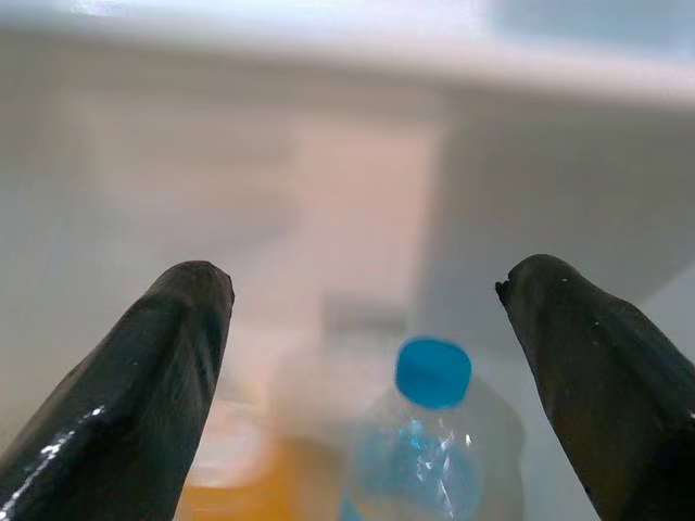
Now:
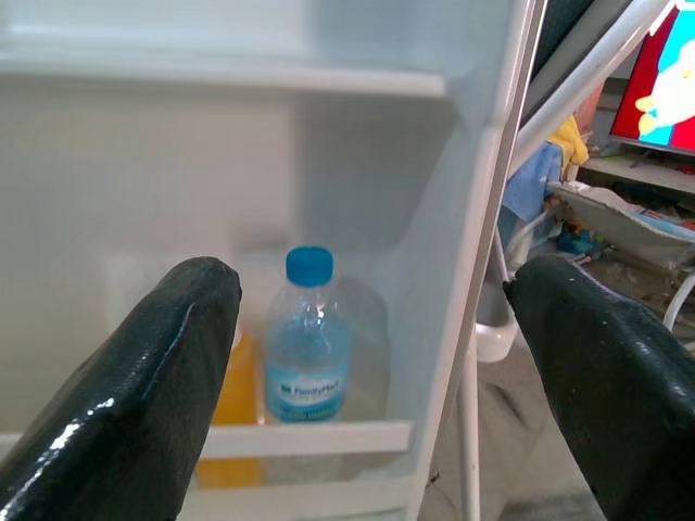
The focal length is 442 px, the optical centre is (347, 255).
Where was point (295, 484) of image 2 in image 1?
out of view
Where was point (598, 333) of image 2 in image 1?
on the gripper
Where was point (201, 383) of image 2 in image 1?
on the gripper
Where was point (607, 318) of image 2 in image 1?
on the gripper
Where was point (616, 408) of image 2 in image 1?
on the gripper
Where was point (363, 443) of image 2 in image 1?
out of view
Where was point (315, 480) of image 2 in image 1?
out of view
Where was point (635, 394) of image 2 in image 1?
on the gripper
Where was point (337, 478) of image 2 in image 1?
out of view
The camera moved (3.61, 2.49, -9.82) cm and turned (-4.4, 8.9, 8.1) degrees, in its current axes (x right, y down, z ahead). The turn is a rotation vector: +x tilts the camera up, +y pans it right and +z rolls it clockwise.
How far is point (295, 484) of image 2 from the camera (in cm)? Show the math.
Match in image 1: out of view, so can't triangulate
Depth by eye: about 29.6 cm
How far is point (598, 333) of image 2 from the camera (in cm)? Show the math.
Match in image 1: it moves with the camera, so can't triangulate
Depth by eye: about 7.1 cm
